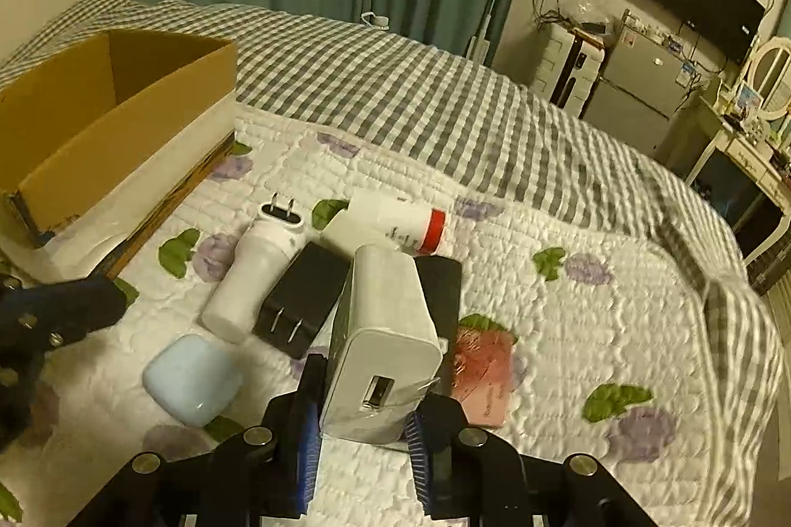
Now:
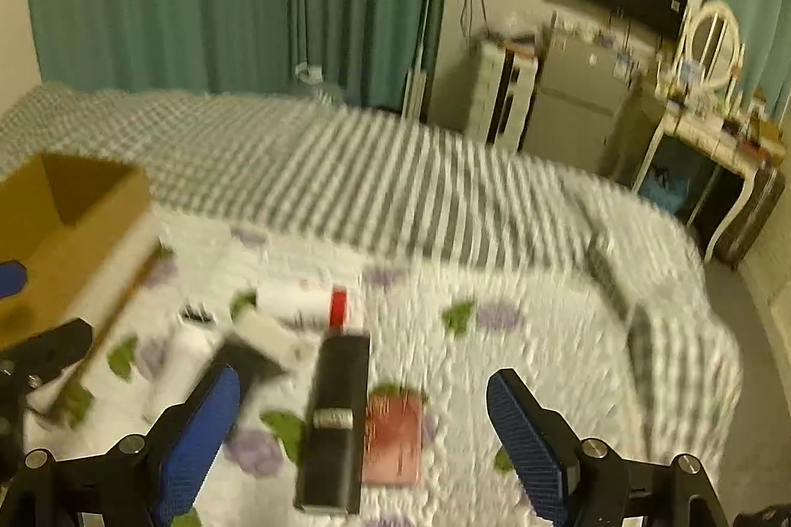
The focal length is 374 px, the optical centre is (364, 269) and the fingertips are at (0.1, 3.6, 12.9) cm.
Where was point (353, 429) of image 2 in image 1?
[444, 360]
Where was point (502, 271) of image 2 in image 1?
[588, 227]
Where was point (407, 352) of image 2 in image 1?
[498, 289]
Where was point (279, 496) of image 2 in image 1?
[353, 428]
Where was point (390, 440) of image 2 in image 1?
[479, 376]
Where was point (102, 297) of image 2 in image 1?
[159, 182]
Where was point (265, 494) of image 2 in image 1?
[338, 425]
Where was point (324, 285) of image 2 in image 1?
[420, 204]
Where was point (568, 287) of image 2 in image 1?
[649, 254]
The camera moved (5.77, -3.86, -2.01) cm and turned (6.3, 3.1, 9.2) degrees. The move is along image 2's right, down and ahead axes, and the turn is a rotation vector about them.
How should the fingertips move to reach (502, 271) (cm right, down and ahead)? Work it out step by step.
Match in image 1: (588, 227)
Lens distortion: too large to triangulate
Depth ≈ 34.8 cm
Right of the camera ≈ 13.5 cm
Down from the camera ≈ 0.2 cm
From the fingertips = (right, down, depth) - fingertips = (13.5, 0.2, 34.8) - (0.1, 3.6, 12.9) = (13.4, -3.4, 21.9) cm
Between the fingers? no
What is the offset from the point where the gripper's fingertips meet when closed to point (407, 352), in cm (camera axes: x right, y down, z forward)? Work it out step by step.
Match in image 1: (498, 289)
Lens distortion: too large to triangulate
Depth ≈ 29.9 cm
Right of the camera ≈ 3.5 cm
Down from the camera ≈ 6.9 cm
From the fingertips = (right, down, depth) - fingertips = (3.5, 6.9, 29.9) - (0.1, 3.6, 12.9) = (3.4, 3.3, 17.0) cm
Between the fingers? no
